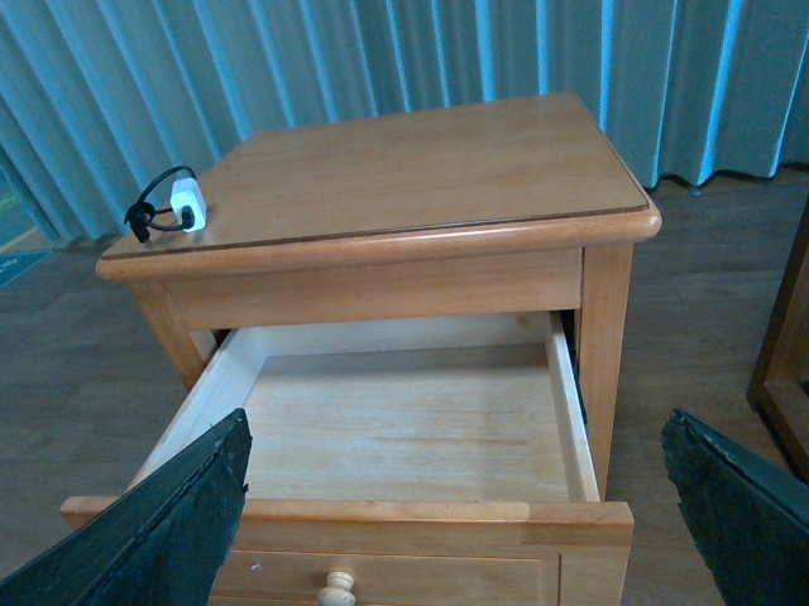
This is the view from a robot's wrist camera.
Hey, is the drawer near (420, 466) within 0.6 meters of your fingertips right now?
yep

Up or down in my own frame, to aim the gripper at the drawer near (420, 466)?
down

